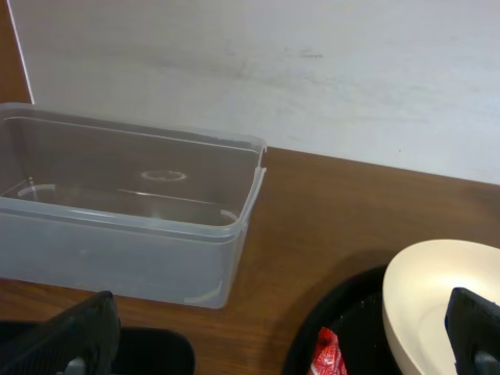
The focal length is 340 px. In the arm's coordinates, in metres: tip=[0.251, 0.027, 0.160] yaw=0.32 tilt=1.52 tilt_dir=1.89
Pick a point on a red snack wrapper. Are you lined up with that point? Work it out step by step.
Red snack wrapper: pixel (331, 355)
Going straight down, the gripper lands: below the picture
Error right in the picture: about 0.052 m
Error up in the picture: about 0.083 m
Picture right, in the arm's axes = (cos(yaw), sin(yaw)) = (cos(0.32), sin(0.32)) = (0.949, 0.315)
Picture up, in the arm's axes = (-sin(yaw), cos(yaw)) = (-0.315, 0.949)
Move = error right * picture right + error up * picture up = 0.052 * (0.949, 0.315) + 0.083 * (-0.315, 0.949) = (0.023, 0.095) m
Goal = tip + move = (0.251, 0.027) + (0.023, 0.095) = (0.274, 0.122) m
Distance to move = sqrt(0.023^2 + 0.095^2) = 0.098 m
Lined up (within 0.02 m)? 0.098 >= 0.02, so no
